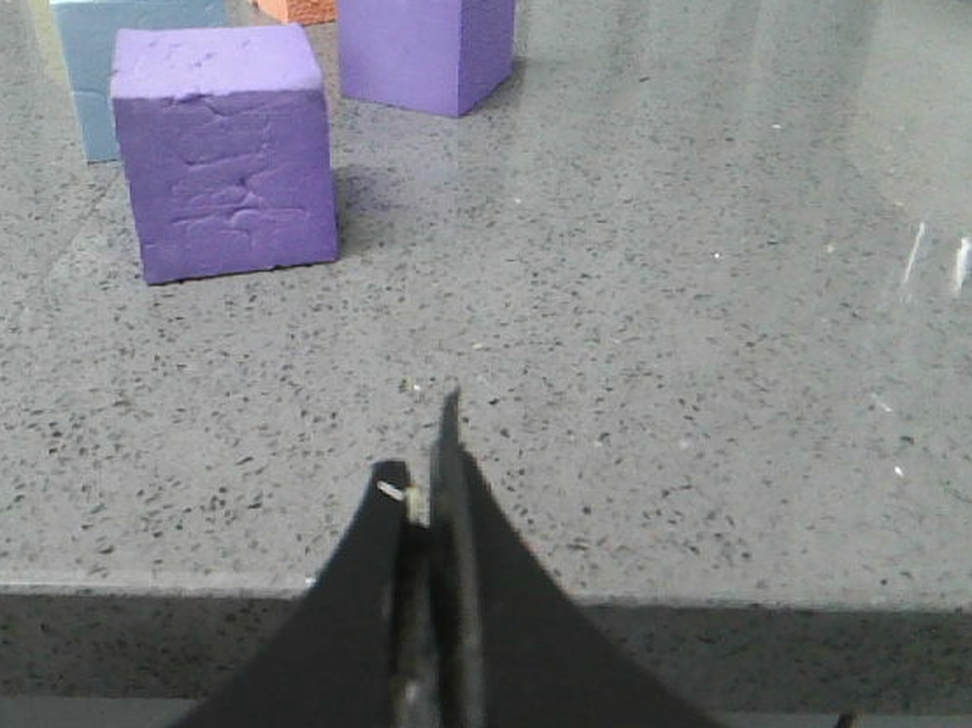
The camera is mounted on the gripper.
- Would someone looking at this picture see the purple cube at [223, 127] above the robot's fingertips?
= Yes.
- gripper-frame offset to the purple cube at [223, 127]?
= Left: 0.056 m, then up: 0.028 m, then forward: 0.144 m.
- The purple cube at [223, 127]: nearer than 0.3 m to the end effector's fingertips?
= Yes.
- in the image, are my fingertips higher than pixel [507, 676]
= Yes.
